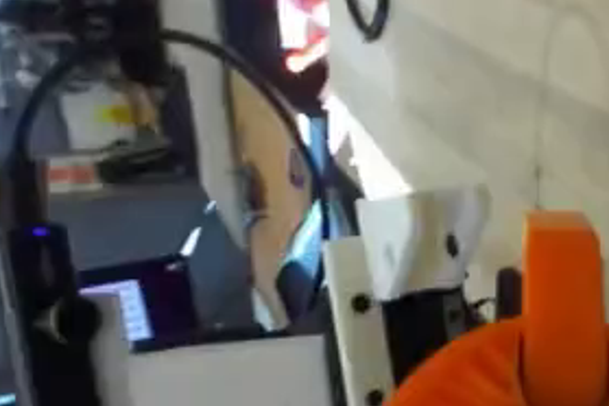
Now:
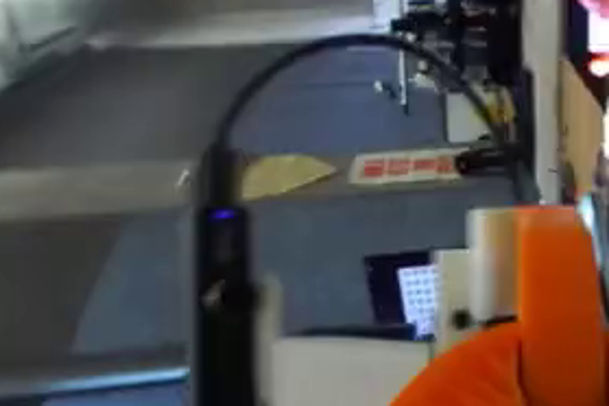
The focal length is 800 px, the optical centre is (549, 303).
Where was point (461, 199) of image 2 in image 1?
[117, 211]
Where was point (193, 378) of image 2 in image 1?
out of view
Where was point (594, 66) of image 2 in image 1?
[292, 61]
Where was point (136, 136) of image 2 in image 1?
out of view
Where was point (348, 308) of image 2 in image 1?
out of view
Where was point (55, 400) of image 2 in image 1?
out of view
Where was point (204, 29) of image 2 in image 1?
out of view
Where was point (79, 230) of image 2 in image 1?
out of view
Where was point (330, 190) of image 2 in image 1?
out of view
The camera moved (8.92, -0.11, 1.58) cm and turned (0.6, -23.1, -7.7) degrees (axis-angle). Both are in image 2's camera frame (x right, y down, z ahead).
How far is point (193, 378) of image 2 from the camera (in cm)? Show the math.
Match in image 1: out of view, so can't triangulate
Estimated depth ≈ 35.8 cm
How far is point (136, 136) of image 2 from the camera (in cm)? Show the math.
Match in image 1: out of view, so can't triangulate
Estimated depth ≈ 497.2 cm
